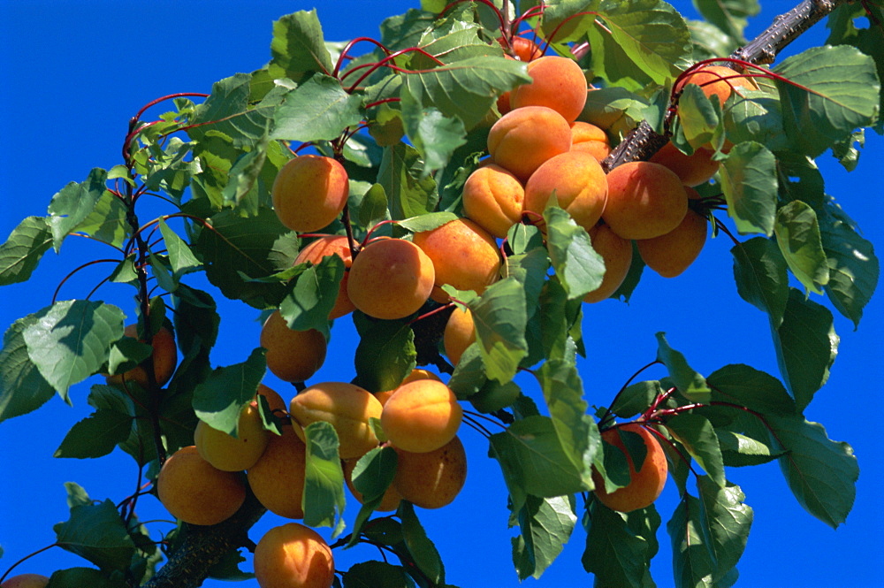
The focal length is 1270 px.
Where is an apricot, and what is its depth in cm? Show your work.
Location: (339, 414)
Endpoints: (298, 394), (377, 438)
Size in the image = √((377 - 298)² + (438 - 394)²) = 90 px
Actual size ≈ 4.7 cm
Depth = focal length × actual size / size in the image = 1270 × 4.7 / 90 = 66.3 cm
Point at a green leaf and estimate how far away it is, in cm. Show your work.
Location: (804, 347)
Endpoints: (799, 292), (803, 408)
Size in the image = √((803 - 799)² + (408 - 292)²) = 116 px
Actual size ≈ 6.8 cm
Depth = focal length × actual size / size in the image = 1270 × 6.8 / 116 = 74.4 cm
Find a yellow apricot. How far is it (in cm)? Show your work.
Location: (280, 475)
Endpoints: (278, 514), (285, 425)
Size in the image = √((285 - 278)² + (514 - 425)²) = 89 px
Actual size ≈ 4.8 cm
Depth = focal length × actual size / size in the image = 1270 × 4.8 / 89 = 68.5 cm
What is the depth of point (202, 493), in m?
0.696
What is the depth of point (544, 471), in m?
0.643
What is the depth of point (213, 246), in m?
0.735
